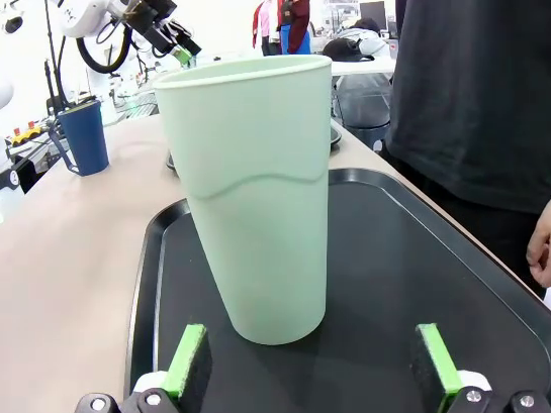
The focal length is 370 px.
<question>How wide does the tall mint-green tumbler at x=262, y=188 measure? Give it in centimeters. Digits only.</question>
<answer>7.1</answer>
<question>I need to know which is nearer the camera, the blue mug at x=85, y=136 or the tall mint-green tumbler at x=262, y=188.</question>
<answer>tall mint-green tumbler</answer>
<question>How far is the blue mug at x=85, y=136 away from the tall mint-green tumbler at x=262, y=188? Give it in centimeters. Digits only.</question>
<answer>51.5</answer>
